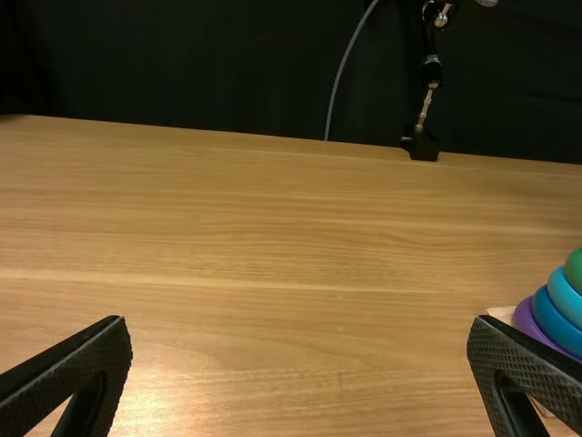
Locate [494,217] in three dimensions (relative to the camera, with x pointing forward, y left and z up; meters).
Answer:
(0.463, -0.262, -0.001)

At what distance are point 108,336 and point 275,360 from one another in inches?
7.80

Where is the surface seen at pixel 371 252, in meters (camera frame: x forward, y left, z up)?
(0.370, -0.080, -0.038)

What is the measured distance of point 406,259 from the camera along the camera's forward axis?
368 mm

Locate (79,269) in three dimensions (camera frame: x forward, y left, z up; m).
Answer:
(0.305, 0.186, -0.046)

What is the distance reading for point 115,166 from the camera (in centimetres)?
46.3

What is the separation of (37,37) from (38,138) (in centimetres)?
19.7

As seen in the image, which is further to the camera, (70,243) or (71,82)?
(71,82)

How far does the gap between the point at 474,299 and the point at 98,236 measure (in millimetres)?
363

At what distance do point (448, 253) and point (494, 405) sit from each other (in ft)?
1.105

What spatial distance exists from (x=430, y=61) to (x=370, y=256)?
1.261 ft

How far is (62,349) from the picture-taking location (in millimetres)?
67

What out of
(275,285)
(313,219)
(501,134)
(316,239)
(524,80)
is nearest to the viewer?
(275,285)

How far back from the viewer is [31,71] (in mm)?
596

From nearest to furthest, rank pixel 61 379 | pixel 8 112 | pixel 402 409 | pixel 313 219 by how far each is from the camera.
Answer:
pixel 61 379 < pixel 402 409 < pixel 313 219 < pixel 8 112

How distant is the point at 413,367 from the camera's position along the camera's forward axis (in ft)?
0.857

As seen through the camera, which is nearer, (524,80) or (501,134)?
(524,80)

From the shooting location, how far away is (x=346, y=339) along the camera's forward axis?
27.7cm

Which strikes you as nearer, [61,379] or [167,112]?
[61,379]

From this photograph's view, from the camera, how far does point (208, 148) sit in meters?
0.537

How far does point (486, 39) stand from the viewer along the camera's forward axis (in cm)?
61.5

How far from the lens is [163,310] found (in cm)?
27.9

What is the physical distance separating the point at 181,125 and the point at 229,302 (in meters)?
0.464
